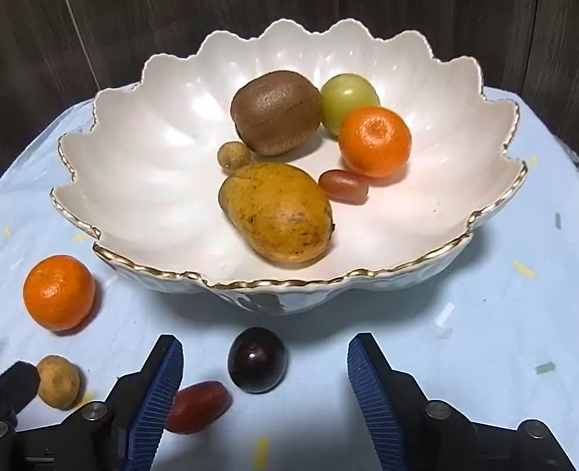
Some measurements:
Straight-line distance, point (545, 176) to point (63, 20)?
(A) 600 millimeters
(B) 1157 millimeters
A
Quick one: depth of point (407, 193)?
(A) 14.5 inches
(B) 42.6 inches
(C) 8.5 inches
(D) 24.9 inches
C
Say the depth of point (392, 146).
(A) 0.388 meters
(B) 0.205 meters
B
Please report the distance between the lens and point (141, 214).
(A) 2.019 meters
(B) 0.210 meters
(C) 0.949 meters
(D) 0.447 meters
B
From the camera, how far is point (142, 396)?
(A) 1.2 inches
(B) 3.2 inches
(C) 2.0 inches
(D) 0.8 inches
B
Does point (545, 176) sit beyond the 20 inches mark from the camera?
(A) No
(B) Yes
A
